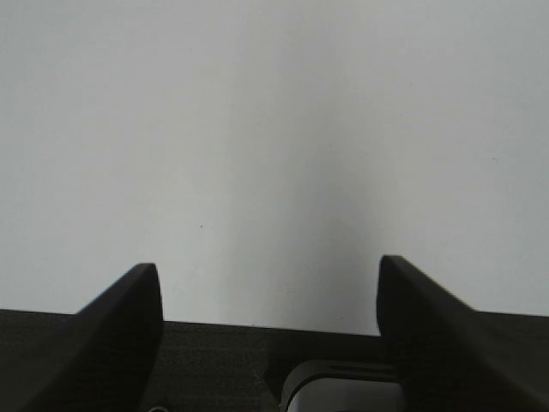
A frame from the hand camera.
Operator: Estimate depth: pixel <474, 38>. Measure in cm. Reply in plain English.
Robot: In this image, the depth of pixel <474, 38> is roughly 38.7 cm.
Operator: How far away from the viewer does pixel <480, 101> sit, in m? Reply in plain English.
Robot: The depth of pixel <480, 101> is 0.376 m.
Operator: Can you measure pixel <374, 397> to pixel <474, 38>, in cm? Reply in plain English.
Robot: The segment joining pixel <374, 397> and pixel <474, 38> has a length of 31.9 cm.
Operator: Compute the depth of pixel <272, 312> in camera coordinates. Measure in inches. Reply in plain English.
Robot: From the viewpoint of this photo, pixel <272, 312> is 13.2 in away.
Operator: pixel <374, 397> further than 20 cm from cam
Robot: Yes
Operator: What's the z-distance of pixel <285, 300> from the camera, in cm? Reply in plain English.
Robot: Pixel <285, 300> sits 33.6 cm from the camera.
